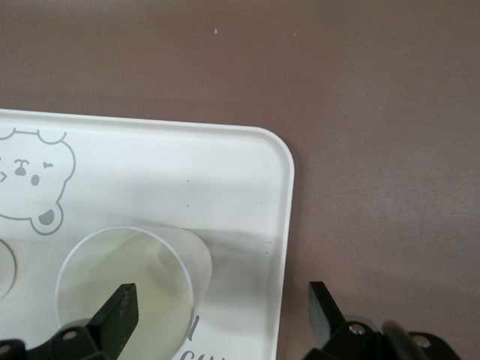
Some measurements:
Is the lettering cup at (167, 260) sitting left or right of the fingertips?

Left, I think.

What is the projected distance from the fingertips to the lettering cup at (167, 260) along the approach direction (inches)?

2.6 in in the pointing direction.

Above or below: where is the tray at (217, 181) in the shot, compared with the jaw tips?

The tray at (217, 181) appears above the jaw tips in the shot.

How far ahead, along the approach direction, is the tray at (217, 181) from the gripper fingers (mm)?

Approximately 72 mm.

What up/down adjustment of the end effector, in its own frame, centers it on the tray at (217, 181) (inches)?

It's 2.0 in up in the gripper's frame.

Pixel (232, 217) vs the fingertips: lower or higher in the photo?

Pixel (232, 217) is higher in the photo.

